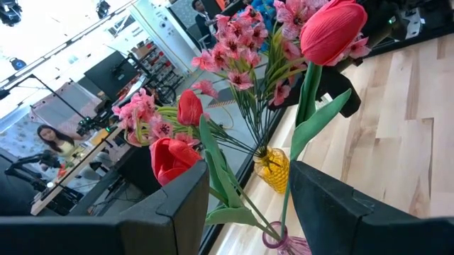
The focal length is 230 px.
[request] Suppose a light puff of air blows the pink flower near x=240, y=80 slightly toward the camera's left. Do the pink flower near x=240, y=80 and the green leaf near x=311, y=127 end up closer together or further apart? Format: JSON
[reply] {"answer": "further apart"}
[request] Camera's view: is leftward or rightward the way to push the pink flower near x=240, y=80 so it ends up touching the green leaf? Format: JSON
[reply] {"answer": "rightward"}
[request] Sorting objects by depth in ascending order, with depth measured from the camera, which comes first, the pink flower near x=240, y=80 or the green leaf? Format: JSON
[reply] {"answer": "the green leaf"}
